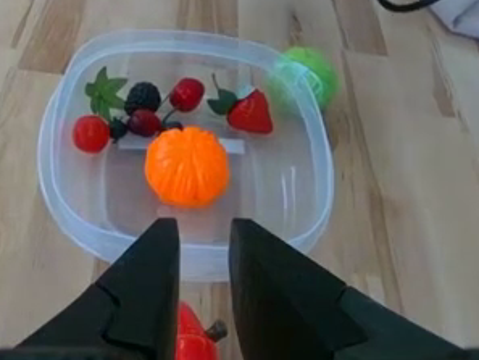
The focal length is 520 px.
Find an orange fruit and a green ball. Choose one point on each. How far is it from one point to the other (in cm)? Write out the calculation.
Orange fruit: pixel (187, 160), depth ~ 31.2 cm
Green ball: pixel (299, 58), depth ~ 37.8 cm
Difference in the image plane ~ 11.1 cm
Depth difference = 37.8 - 31.2 = 6.6 cm
Total distance = sqrt(difference in the image plane**2 + depth difference**2) = sqrt(11.1**2 + 6.6**2) = 12.9 cm
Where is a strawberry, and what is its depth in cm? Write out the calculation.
Pixel: (245, 110)
Opposite edges: (211, 98), (270, 116)
Apparent size = sqrt((270 - 211)**2 + (116 - 98)**2) = 62 px
Physical size ~ 4.3 cm
Depth = focal length * physical size / apparent size = 520 * 4.3 / 62 = 36.1 cm
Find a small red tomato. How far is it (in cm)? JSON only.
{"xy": [91, 134], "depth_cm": 34.3}
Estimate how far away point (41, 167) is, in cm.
31.3
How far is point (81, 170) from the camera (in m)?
0.35
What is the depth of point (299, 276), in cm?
7.8
